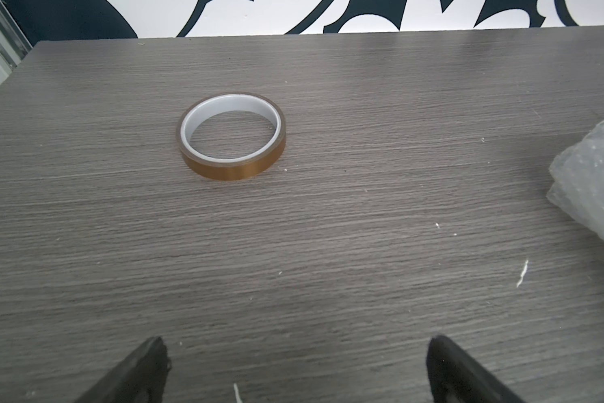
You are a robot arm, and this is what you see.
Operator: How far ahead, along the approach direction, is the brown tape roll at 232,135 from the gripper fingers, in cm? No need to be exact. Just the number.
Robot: 18
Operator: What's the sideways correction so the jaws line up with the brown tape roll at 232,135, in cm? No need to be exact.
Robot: 5 to the left
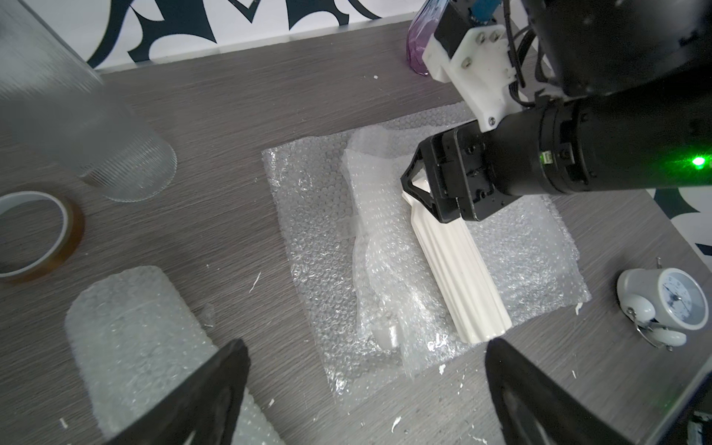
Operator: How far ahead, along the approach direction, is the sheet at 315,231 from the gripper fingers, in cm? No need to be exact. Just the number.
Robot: 21
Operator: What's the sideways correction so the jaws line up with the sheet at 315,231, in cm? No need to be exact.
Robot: 6 to the left
